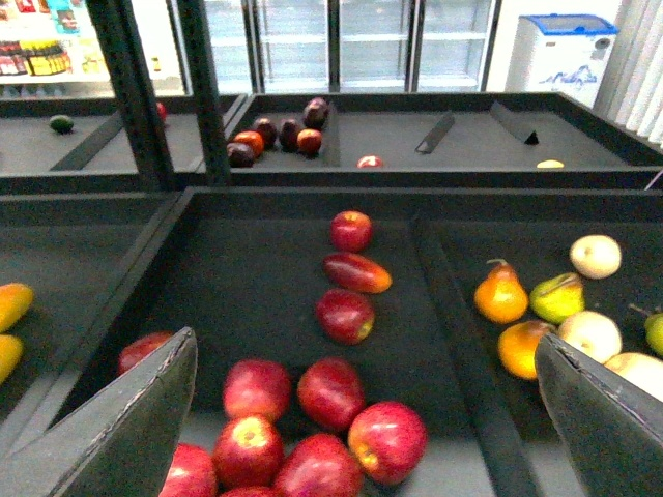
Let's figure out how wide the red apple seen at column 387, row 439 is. 3.1 inches
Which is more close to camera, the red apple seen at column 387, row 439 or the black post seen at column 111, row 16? the red apple
